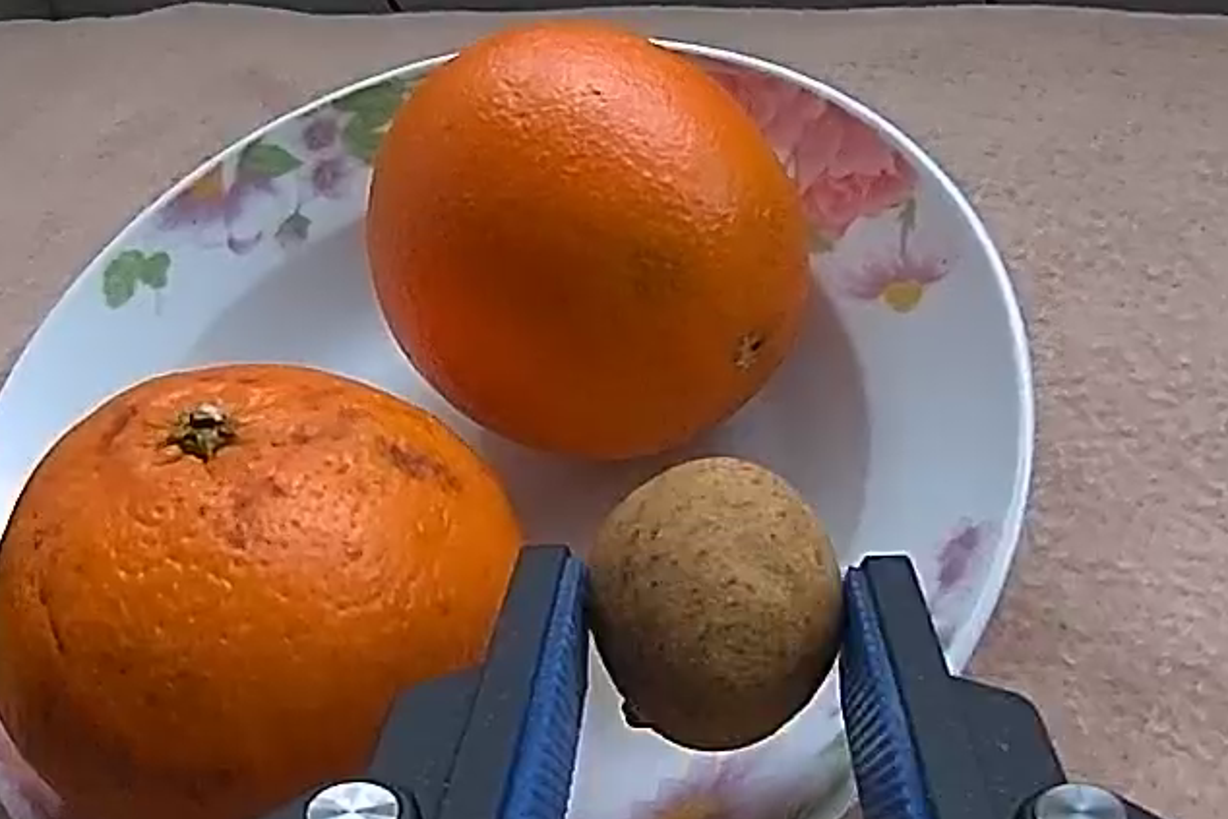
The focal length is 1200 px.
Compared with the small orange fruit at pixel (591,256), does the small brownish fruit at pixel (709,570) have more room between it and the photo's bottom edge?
No
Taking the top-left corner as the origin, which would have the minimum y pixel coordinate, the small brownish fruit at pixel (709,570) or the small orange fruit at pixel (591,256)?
The small orange fruit
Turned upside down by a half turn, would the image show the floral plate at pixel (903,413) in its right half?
No
